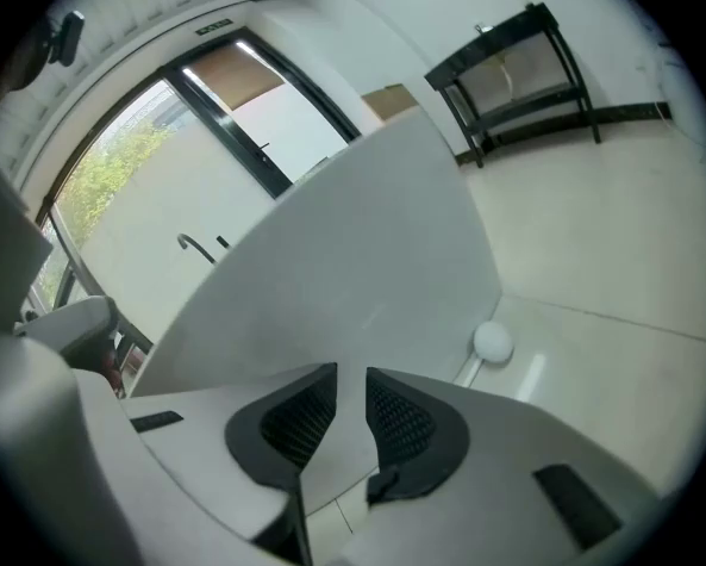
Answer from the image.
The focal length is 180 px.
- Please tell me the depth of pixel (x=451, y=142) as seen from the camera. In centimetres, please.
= 141
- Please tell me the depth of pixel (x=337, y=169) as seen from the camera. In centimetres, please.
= 23
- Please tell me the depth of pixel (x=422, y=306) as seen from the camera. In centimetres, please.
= 34
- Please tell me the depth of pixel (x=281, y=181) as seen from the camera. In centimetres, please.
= 125
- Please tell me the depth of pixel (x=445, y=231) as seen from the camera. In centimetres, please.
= 34
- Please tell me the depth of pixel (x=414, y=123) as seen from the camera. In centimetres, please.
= 27
